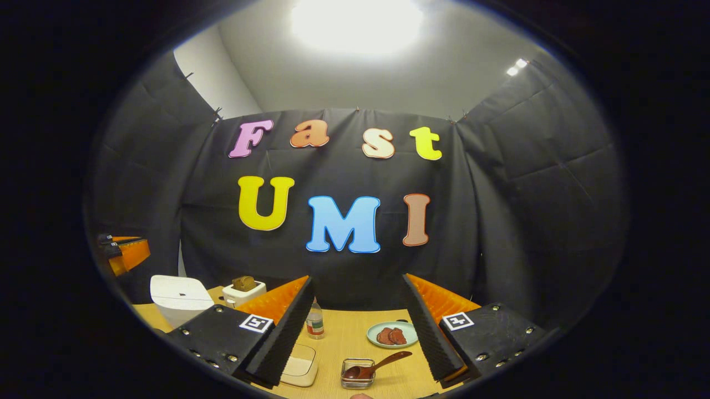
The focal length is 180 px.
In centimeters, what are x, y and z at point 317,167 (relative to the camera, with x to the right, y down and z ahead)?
(-21.2, -21.8, 91.0)

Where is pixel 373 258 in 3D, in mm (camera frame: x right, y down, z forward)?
(76, 297, 808)

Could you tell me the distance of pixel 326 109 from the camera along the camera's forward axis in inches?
41.80

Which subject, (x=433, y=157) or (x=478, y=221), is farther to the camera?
(x=433, y=157)

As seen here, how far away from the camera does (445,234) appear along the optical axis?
848 mm

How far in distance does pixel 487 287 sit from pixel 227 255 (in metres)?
1.35

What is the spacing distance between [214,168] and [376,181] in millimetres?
1012

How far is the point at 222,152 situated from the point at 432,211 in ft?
4.43

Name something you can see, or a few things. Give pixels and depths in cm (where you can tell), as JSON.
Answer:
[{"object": "rice cooker", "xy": [178, 298]}, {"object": "tan worktop", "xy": [344, 338], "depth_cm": 46.3}]

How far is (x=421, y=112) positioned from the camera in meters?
2.07

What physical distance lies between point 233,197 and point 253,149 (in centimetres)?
34.7

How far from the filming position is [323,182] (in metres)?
0.89

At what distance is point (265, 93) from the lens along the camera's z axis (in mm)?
1956

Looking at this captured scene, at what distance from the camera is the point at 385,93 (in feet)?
6.12

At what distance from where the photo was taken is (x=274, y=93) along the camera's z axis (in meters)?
1.96

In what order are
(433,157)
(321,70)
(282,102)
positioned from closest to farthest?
(433,157), (321,70), (282,102)

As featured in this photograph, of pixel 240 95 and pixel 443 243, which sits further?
pixel 240 95

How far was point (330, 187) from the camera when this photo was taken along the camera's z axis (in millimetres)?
884
